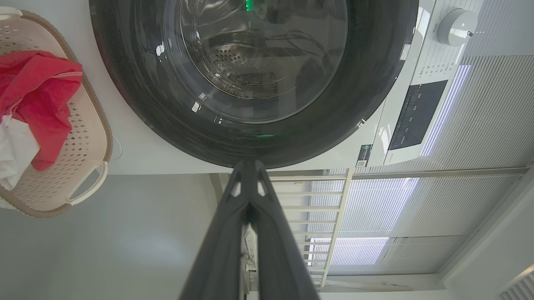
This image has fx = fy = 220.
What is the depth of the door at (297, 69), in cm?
36.3
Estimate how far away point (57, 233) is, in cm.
50.0
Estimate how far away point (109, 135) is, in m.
0.474
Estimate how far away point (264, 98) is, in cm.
46.5
